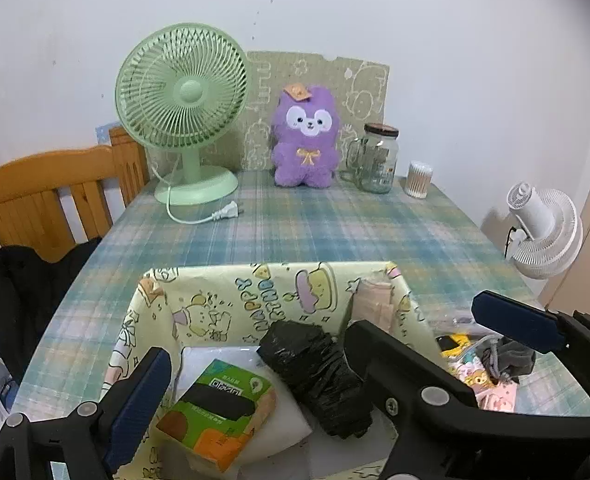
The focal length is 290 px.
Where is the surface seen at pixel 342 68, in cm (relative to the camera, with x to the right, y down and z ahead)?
(11.1, -38.1, 54.4)

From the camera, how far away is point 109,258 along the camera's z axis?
35.3 centimetres

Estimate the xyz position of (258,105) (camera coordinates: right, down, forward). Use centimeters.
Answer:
(-7.3, -29.9, 57.6)

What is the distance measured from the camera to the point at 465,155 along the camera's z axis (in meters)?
0.674

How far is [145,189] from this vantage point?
0.553 meters

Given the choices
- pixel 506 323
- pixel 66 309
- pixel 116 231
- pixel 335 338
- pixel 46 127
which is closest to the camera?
pixel 506 323

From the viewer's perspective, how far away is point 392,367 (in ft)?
0.237

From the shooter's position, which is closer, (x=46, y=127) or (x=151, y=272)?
(x=151, y=272)

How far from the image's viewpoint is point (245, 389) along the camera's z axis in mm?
162

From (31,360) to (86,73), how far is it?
0.616 metres

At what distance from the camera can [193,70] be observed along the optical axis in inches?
13.92

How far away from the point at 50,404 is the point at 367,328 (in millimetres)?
290

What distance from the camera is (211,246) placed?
39.2 cm

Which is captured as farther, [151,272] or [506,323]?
[151,272]

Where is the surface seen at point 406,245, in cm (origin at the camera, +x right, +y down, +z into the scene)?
(17.6, 0.5, 42.5)

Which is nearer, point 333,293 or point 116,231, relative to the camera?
point 333,293

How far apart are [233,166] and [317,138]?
0.717 ft

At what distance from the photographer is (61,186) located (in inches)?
21.95

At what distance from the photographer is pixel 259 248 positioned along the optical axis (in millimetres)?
393

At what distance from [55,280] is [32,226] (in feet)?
0.687

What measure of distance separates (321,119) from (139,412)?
56.4cm

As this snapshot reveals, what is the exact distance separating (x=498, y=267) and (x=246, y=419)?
1.508 feet

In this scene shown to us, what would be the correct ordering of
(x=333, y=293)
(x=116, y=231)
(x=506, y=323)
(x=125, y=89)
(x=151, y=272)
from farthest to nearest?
(x=116, y=231)
(x=125, y=89)
(x=333, y=293)
(x=151, y=272)
(x=506, y=323)
